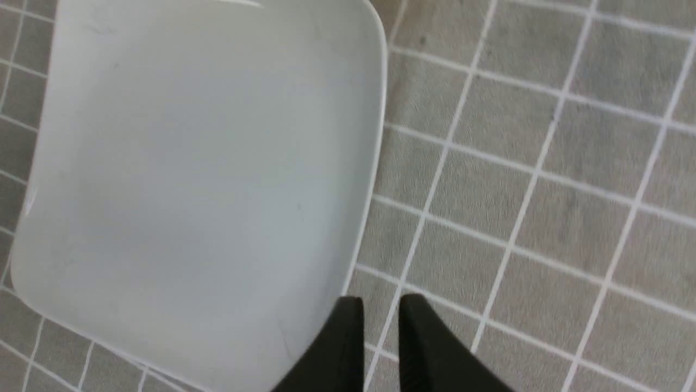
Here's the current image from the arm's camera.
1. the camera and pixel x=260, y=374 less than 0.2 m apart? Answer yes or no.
no
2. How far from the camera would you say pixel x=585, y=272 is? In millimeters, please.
~252 mm
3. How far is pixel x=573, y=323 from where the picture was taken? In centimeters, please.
~25.4 cm
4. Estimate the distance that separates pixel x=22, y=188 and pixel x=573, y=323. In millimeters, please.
~398 mm
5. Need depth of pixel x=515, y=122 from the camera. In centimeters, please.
~26.4 cm
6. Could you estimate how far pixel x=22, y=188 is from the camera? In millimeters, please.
~382 mm
